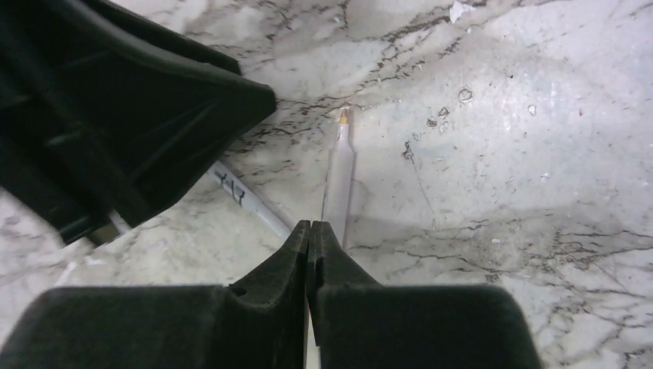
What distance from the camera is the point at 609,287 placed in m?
0.143

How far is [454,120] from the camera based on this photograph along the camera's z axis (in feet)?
0.505

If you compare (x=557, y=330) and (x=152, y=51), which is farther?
(x=557, y=330)

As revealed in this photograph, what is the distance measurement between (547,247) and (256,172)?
0.148m

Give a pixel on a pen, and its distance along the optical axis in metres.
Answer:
(339, 173), 0.172 metres

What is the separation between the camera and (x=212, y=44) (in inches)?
7.36

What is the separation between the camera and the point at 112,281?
23.1cm

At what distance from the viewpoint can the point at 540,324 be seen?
153 millimetres

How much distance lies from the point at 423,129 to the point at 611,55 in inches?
3.09

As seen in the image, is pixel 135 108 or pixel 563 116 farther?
pixel 563 116

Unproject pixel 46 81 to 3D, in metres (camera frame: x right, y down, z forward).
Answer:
(-0.072, -0.027, 0.084)

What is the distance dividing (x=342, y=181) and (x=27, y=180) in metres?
0.122

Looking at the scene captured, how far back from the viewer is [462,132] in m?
0.154

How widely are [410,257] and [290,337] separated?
0.363 ft

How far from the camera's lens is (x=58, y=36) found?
0.084 meters

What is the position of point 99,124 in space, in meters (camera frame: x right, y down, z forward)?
(-0.074, -0.020, 0.107)

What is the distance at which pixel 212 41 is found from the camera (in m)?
0.187
